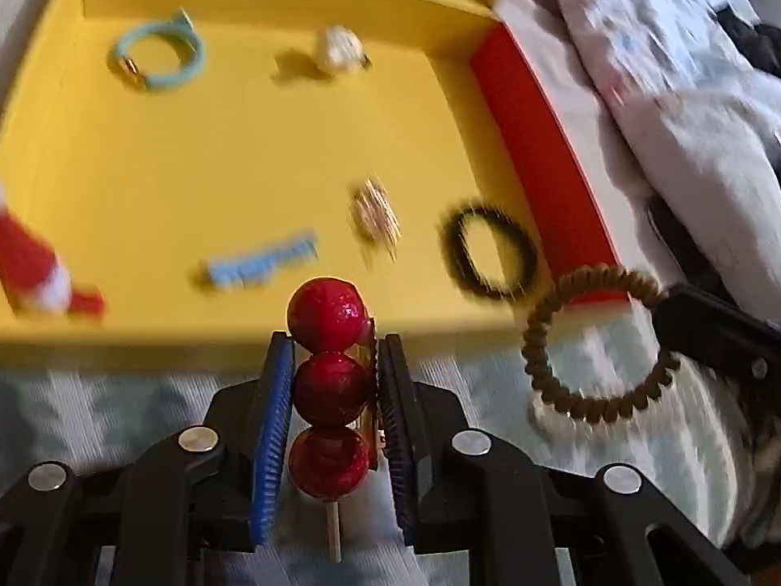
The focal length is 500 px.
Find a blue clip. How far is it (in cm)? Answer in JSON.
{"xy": [264, 261], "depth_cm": 24.1}
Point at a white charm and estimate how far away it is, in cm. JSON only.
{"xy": [339, 49], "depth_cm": 31.1}
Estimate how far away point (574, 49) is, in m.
0.482
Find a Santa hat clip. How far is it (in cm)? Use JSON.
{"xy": [28, 255], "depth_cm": 18.1}
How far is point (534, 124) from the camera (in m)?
0.330
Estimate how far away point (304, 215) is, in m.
0.273
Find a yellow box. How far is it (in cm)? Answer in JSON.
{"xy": [206, 150], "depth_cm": 27.7}
